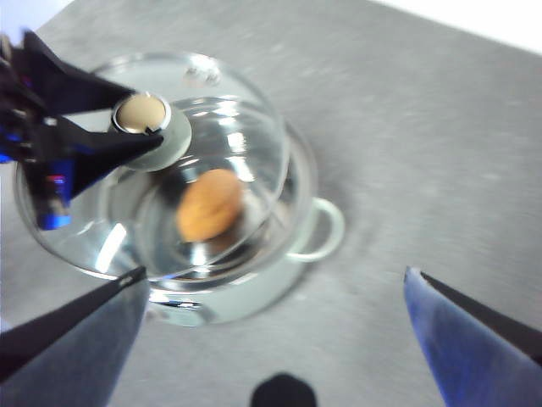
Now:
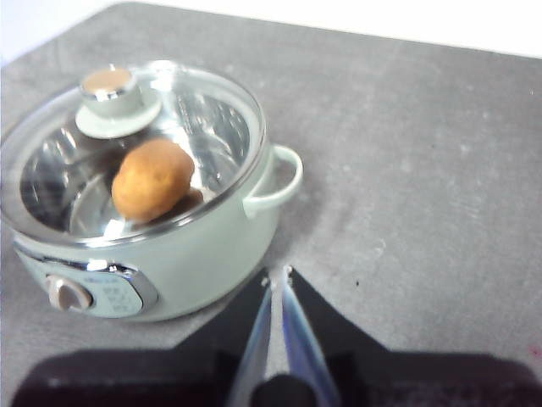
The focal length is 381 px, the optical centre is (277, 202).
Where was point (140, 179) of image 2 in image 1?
[202, 214]
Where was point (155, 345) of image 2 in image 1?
[208, 336]
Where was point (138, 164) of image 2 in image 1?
[199, 200]
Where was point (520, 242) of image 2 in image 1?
[518, 283]
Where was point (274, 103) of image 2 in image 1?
[318, 98]
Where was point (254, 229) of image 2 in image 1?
[293, 266]
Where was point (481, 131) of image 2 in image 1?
[512, 158]
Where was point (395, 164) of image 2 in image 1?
[423, 187]
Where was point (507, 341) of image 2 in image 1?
hidden
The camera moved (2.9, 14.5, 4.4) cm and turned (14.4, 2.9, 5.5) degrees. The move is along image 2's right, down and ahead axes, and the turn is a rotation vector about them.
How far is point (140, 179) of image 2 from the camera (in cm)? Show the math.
Match in image 1: (202, 214)
Lens distortion: small
Corrected for the turn = (202, 214) rotated by (-14.4, -2.9, -5.5) degrees = (184, 322)
Disparity in y = 322 - 179 = 143 px
Pixels from centre = 322 - 202 = 120 px
Depth = (focal length * move down - pixels from centre * move ahead) / disparity = (381 * 14.5 - 120 * 4.4) / 143 = (5524.5 - 528) / 143 = 4996.5 / 143 = 34.9 cm
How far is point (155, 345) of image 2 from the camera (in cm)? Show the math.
Match in image 1: (208, 336)
Lens distortion: small
Corrected for the turn = (208, 336) rotated by (-14.4, -2.9, -5.5) degrees = (197, 467)
Disparity in y = 467 - 345 = 122 px
Pixels from centre = 467 - 202 = 265 px
Depth = (focal length * move down - pixels from centre * move ahead) / disparity = (381 * 14.5 - 265 * 4.4) / 122 = (5524.5 - 1166) / 122 = 4358.5 / 122 = 35.7 cm
